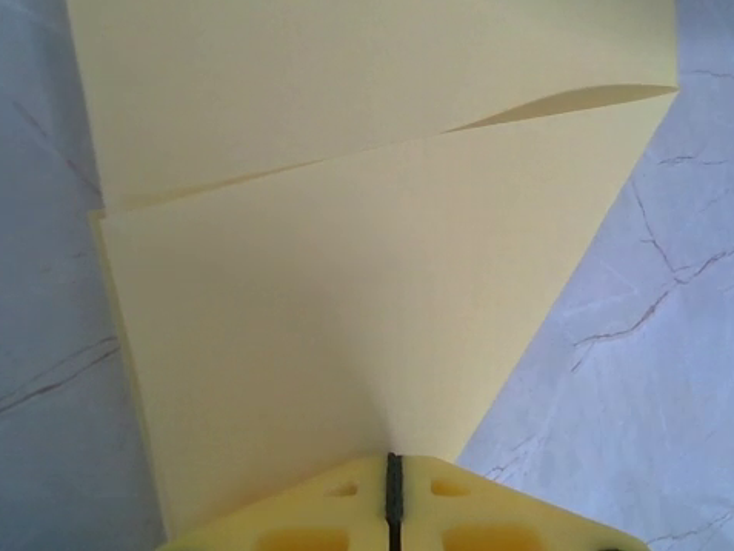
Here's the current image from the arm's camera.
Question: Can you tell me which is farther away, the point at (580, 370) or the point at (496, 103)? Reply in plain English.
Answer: The point at (580, 370) is the farther one.

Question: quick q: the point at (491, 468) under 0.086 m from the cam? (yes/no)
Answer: No.

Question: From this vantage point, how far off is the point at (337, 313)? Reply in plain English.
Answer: Looks like 0.084 m.

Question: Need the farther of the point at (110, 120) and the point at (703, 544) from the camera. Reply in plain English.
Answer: I think the point at (703, 544).

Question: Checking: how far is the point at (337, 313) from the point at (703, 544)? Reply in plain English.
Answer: 0.142 m

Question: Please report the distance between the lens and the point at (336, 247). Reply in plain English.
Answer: About 0.081 m from the camera.

